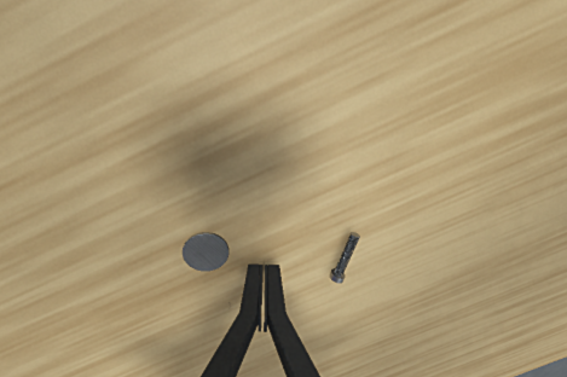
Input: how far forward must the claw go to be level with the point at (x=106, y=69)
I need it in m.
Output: approx. 0.014 meters
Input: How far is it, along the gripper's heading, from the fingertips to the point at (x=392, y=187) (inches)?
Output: approx. 0.8 inches
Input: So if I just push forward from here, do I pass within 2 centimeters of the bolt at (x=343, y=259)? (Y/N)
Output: N
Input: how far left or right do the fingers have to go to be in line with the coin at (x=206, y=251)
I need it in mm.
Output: 28 millimeters to the left
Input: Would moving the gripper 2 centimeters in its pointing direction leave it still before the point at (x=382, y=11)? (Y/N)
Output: Y
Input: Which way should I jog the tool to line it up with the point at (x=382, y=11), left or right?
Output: right
